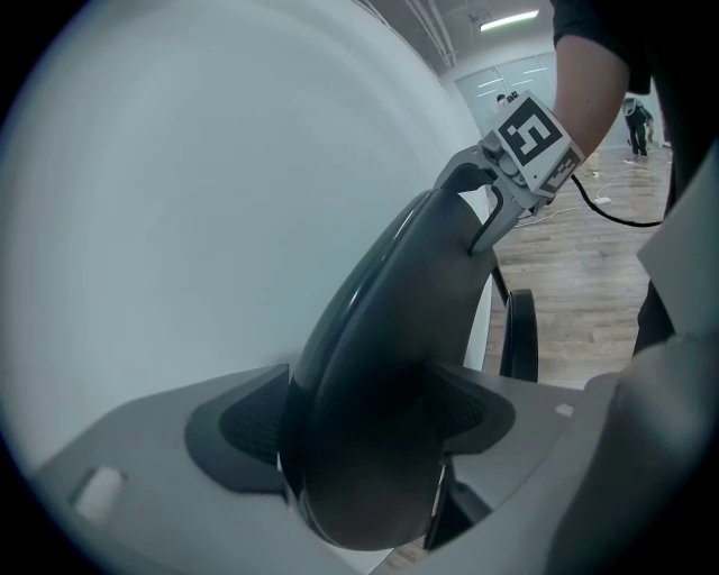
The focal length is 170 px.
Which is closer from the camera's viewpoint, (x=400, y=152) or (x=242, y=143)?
(x=242, y=143)

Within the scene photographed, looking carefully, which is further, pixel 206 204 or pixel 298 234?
pixel 298 234

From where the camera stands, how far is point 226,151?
3.56 inches

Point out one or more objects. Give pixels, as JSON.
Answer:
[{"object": "black padded backrest", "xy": [393, 302]}]

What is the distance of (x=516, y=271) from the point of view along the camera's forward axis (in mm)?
989

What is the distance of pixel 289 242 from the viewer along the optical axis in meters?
0.127

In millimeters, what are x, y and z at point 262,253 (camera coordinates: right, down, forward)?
(-69, -21, 112)

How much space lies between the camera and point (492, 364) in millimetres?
705

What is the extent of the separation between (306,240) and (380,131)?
0.218 m

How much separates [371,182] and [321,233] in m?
0.102

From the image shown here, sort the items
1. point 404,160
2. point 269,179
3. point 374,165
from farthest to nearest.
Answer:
1. point 404,160
2. point 374,165
3. point 269,179

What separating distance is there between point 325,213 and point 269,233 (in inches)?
2.21

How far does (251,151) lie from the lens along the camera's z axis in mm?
103

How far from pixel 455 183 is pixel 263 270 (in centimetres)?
26.6

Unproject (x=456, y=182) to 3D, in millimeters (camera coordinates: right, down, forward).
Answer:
(143, -145, 205)

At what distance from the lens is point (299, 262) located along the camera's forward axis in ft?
0.436

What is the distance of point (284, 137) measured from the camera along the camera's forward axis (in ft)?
0.390

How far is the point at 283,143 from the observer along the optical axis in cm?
11.9
